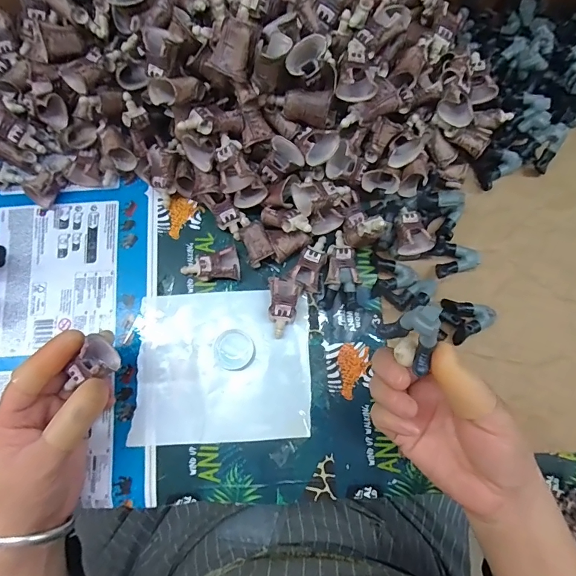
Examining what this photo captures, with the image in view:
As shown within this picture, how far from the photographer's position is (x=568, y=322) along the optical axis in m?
0.326

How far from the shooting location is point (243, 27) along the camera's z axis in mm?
266

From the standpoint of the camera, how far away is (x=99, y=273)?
0.339 metres

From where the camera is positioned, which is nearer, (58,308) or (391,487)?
(391,487)

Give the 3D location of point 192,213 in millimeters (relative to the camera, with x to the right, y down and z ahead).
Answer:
(-87, -68, 352)

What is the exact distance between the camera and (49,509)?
10.45 inches

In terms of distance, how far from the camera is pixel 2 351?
1.087ft

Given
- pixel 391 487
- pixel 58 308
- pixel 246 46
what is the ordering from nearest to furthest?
pixel 246 46
pixel 391 487
pixel 58 308

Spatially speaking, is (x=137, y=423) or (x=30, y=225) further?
(x=30, y=225)

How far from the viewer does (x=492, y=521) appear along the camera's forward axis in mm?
249

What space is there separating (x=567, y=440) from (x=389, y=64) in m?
0.329

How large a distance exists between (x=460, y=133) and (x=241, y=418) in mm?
292

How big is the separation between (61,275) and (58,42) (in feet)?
0.629

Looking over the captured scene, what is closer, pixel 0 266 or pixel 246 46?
pixel 246 46

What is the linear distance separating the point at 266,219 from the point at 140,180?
0.414 feet

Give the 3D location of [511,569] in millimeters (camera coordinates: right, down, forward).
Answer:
(143, 181, 250)

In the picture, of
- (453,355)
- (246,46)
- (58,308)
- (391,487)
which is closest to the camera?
(453,355)

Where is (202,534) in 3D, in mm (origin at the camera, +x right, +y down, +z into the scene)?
(-79, 228, 359)

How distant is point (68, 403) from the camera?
262mm

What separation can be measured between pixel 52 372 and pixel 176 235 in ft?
0.479

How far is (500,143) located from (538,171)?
42mm

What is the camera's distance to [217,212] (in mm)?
332

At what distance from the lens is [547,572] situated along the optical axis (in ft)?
0.793
